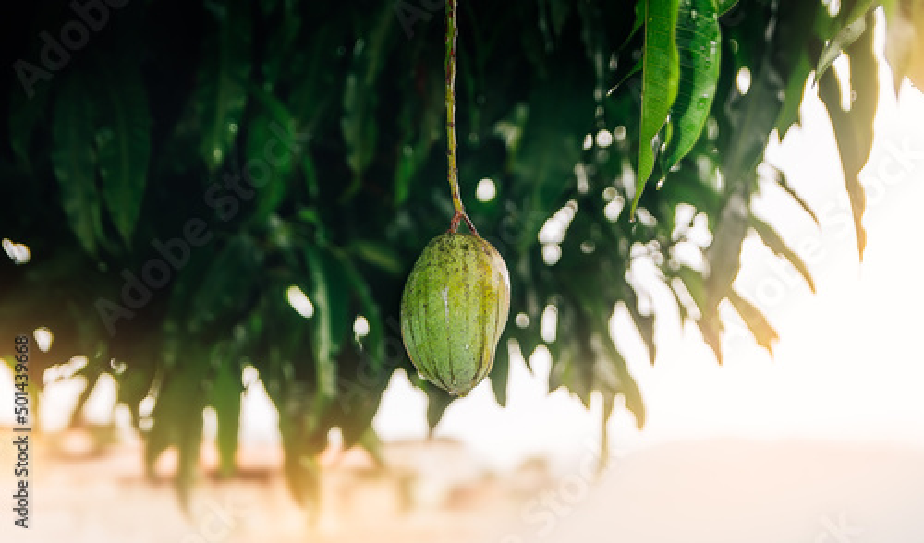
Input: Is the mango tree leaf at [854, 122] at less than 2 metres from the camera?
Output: yes
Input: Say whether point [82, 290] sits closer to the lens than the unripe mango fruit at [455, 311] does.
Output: no
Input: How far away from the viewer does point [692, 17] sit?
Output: 0.85 metres
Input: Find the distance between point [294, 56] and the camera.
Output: 1.42 metres
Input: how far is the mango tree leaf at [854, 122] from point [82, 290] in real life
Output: 0.92 metres
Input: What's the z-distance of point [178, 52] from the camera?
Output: 1.44 metres
